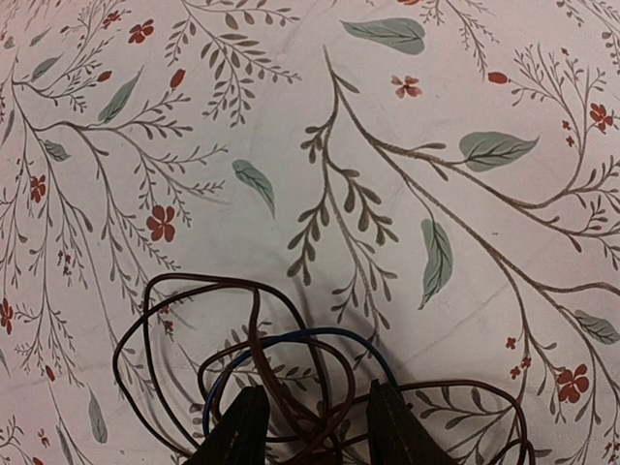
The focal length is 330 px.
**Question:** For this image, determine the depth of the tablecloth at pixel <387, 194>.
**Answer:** 4.1 inches

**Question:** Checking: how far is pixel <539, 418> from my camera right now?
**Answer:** 3.3 inches

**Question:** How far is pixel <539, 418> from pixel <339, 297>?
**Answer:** 3.4 inches

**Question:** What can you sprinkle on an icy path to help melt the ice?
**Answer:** Salt

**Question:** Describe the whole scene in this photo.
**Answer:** A loose tangle of thin dark and blue cables lies on a pale fabric printed with brown branches, grey-green leaves and small red flowers. Two dark gripper fingers reach in from the bottom edge, close to the cables.

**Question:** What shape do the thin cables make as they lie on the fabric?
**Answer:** Loose, tangled loops

